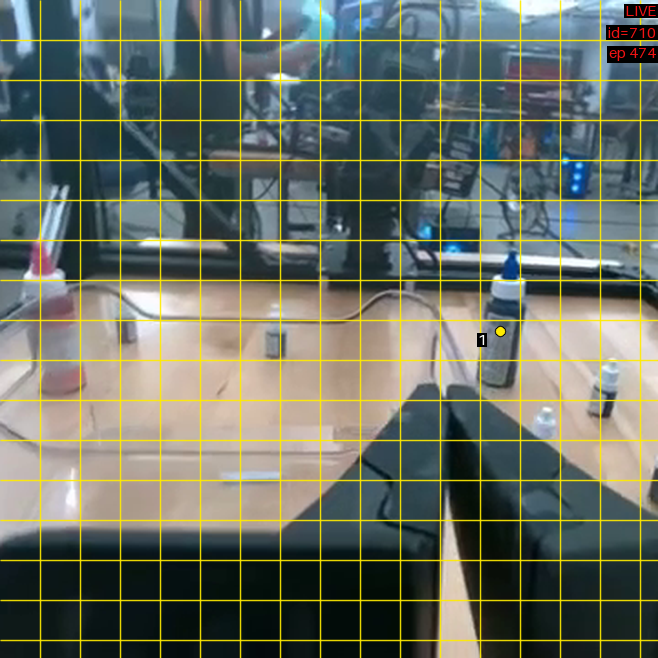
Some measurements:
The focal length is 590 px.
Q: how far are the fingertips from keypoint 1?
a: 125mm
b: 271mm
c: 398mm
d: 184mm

c

